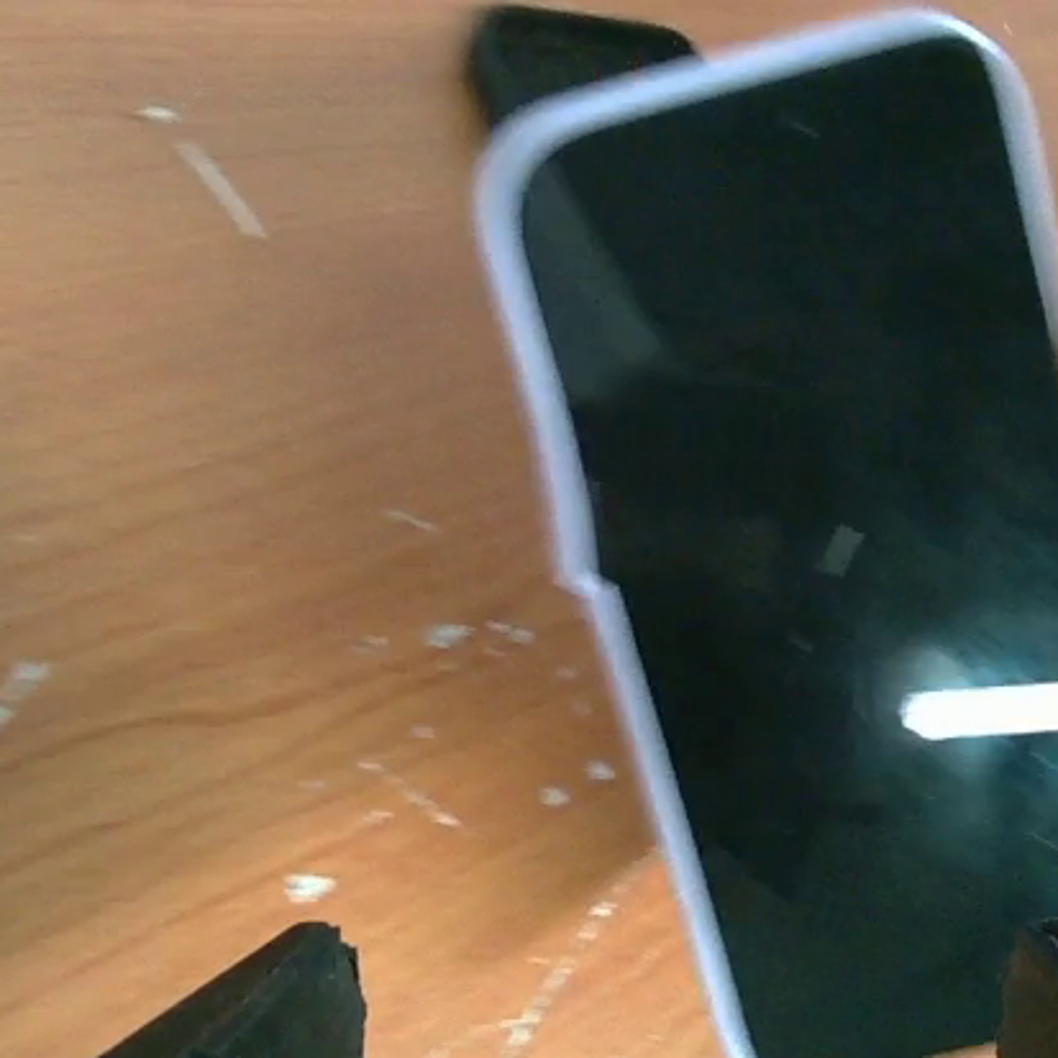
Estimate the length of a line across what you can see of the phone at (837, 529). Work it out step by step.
Physical size ~ 14.3 cm
Opposite edges: (728, 55), (957, 1048)
Size in pixels = sqrt((957 - 728)**2 + (1048 - 55)**2) = 1019 px
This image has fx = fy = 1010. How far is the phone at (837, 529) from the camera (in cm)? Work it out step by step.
Distance from the camera = focal length * physical size / size in pixels = 1010 * 14.3 / 1019 = 14.2 cm
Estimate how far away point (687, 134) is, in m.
0.127
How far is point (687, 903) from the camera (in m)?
0.145
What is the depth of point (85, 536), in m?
0.176
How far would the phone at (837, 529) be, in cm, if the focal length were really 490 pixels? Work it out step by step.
Distance from the camera = focal length * physical size / size in pixels = 490 * 14.3 / 1019 = 6.9 cm
